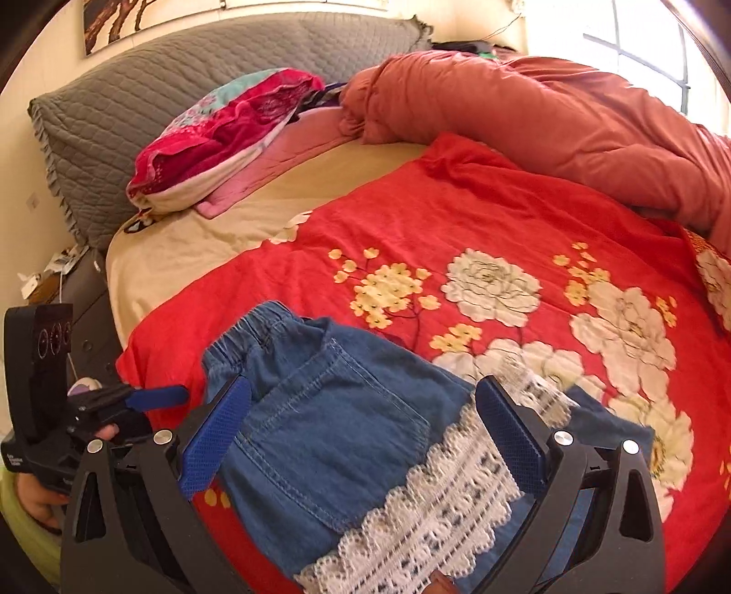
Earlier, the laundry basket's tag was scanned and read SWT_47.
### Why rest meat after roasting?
to help it keep its juices

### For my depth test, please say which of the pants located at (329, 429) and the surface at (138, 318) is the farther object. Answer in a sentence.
Between the pants located at (329, 429) and the surface at (138, 318), the more distant from the lens is the surface at (138, 318).

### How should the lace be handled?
Grip it gently and avoid snagging or pulling its holes.

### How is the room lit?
brightly, with window light

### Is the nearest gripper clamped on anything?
no, its jaws look open

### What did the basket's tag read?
SWT_47

